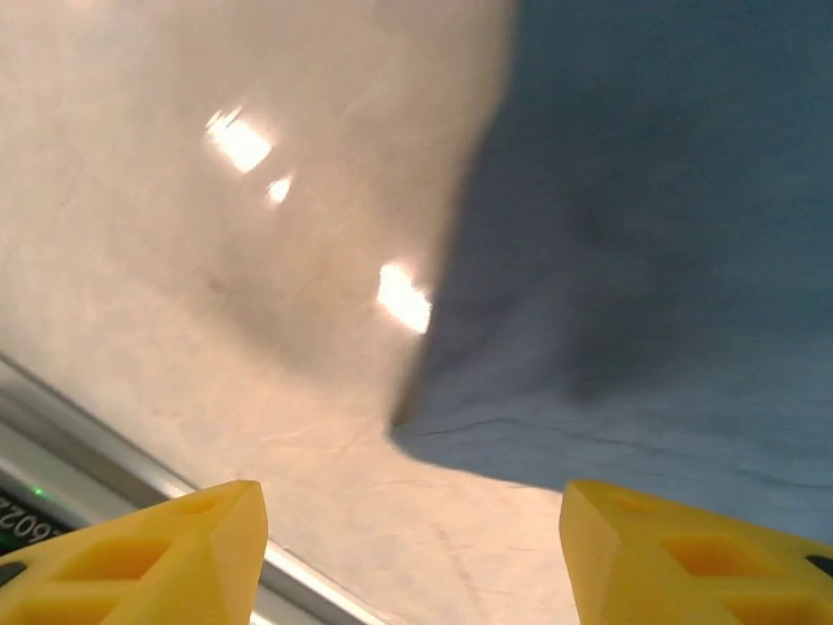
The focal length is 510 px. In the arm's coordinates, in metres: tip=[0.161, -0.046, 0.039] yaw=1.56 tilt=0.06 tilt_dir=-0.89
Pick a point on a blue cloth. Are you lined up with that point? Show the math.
Blue cloth: at (651, 261)
Spot straight below the gripper: (418, 411)
Error right in the picture ≈ 0.043 m
Error up in the picture ≈ 0.038 m
Picture right, in the arm's axes = (cos(yaw), sin(yaw)) = (cos(1.56), sin(1.56)) = (0.011, 1.000)
Picture up, in the arm's axes = (-sin(yaw), cos(yaw)) = (-1.000, 0.011)
Move = error right × picture right + error up × picture up = 0.043 × (0.011, 1.000) + 0.038 × (-1.000, 0.011) = (-0.038, 0.043) m
New position = tip + move = (0.161, -0.046) + (-0.038, 0.043) = (0.123, -0.003) m
Length of the move = √((-0.038)² + 0.043²) = 0.057 m
Lined up (within 0.02 m)? 0.057 ≥ 0.02, so no
